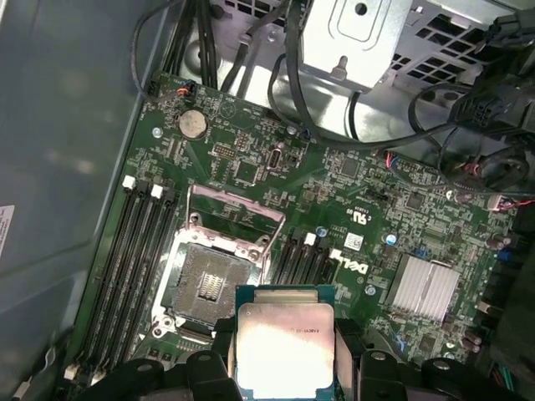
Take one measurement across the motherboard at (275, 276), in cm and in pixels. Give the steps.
Physical size ≈ 30.4 cm
Opposite edges: (106, 224), (464, 334)
Size in the image = sqrt((464 - 106)^2 + (334 - 224)^2) = 375 px
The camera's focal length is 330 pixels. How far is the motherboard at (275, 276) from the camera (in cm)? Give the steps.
Distance from the camera = focal length * physical size / size in the image = 330 * 30.4 / 375 = 26.8 cm
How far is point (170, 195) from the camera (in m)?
0.235
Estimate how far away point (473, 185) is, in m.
0.261
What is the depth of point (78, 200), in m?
0.206
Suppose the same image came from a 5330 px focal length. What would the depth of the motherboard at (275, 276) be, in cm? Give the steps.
Distance from the camera = focal length * physical size / size in the image = 5330 * 30.4 / 375 = 432.1 cm
